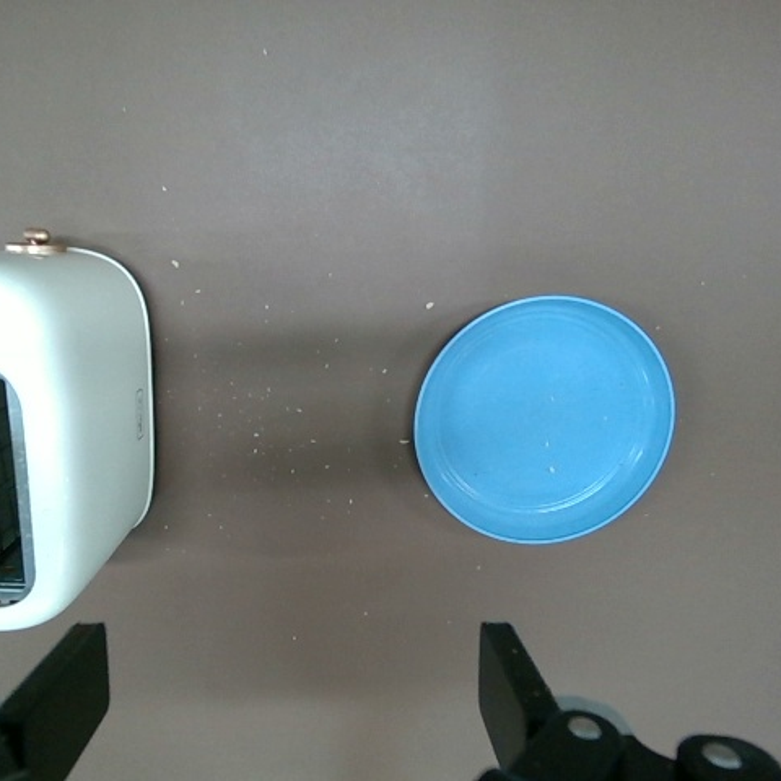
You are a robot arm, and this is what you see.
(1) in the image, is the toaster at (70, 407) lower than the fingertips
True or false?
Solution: False.
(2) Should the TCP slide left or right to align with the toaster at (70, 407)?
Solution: left
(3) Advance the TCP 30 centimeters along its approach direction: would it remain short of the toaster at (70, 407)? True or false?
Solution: False.
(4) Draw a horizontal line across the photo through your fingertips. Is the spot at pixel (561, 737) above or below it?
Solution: Below.
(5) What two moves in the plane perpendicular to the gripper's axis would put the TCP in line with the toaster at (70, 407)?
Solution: Left by 14.1 centimeters, up by 3.9 centimeters.
